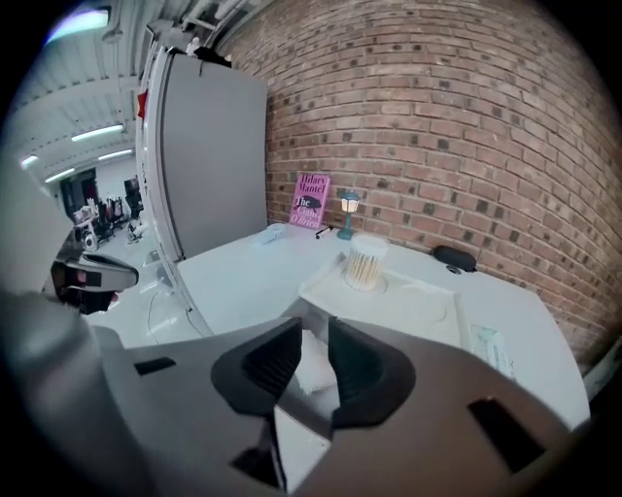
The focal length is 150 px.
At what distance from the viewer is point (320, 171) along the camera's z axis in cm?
63.2

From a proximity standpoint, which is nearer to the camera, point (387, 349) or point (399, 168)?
point (387, 349)

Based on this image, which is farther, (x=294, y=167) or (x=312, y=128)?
(x=294, y=167)

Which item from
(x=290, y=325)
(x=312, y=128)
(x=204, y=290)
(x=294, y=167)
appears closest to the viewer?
(x=290, y=325)

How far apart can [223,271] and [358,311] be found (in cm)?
35.3

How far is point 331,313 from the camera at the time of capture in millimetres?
181

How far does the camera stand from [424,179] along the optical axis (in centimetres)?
41.7

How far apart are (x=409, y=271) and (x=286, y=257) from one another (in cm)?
37.5

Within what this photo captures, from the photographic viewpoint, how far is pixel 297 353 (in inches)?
3.89

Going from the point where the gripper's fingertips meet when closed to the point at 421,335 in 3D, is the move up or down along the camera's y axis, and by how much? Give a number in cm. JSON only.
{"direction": "down", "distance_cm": 5.5}

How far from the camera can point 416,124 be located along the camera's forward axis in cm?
35.6

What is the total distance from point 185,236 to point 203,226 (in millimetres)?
90

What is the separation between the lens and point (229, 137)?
50.7cm

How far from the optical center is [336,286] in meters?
0.219

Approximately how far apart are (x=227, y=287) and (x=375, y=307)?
1.019ft

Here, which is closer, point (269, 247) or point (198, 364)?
point (198, 364)

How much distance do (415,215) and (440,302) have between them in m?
0.404

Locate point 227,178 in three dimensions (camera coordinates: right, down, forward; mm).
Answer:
(-391, -314, 578)

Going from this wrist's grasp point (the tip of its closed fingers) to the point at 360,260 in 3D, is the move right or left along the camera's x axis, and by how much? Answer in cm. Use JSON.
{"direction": "right", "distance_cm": 7.2}

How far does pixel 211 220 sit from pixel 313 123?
2.091 feet

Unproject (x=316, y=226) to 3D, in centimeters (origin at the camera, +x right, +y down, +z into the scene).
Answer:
(1.1, -8.9, 64.0)

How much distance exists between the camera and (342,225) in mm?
668

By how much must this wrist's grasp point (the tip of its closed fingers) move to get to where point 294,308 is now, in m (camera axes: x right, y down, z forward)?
(-0.021, 0.037, 0.099)

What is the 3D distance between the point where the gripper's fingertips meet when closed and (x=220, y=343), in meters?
0.062

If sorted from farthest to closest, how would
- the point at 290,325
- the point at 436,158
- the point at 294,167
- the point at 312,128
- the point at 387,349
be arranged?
the point at 294,167, the point at 312,128, the point at 436,158, the point at 290,325, the point at 387,349

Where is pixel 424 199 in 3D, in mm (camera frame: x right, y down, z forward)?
(395, -171, 442)

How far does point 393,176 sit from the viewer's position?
1.562 feet
